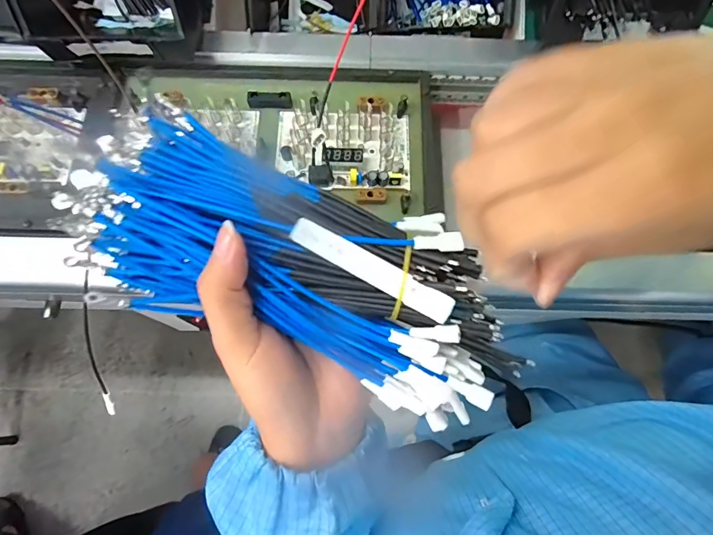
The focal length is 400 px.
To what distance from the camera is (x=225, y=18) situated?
51.3 cm

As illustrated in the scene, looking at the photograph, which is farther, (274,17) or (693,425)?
(274,17)

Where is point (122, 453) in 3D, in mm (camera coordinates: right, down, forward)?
(-612, 488, 1052)

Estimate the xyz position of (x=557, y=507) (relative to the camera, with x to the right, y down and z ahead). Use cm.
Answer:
(10.7, 12.8, 21.3)

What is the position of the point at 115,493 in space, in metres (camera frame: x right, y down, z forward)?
(-0.605, 0.568, 1.010)

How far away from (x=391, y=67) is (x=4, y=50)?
42.9cm

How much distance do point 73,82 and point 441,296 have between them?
476 mm

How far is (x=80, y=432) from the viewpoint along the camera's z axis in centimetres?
103.5

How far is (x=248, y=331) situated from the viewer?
176 mm

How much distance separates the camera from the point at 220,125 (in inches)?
16.36

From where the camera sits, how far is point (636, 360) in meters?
1.136

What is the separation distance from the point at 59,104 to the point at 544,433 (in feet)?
1.799

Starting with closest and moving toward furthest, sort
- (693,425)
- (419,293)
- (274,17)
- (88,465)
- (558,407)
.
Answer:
(419,293)
(693,425)
(558,407)
(274,17)
(88,465)

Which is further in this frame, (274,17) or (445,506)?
(274,17)

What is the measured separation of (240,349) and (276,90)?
13.43 inches

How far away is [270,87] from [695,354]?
2.634ft

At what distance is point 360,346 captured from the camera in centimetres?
19.1

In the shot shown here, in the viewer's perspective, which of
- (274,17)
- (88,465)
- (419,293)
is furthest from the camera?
(88,465)

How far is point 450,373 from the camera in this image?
7.54 inches

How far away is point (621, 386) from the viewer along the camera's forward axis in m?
0.498

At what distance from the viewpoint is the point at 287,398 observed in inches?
7.25

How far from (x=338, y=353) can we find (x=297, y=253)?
0.051m

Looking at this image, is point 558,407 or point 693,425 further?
point 558,407
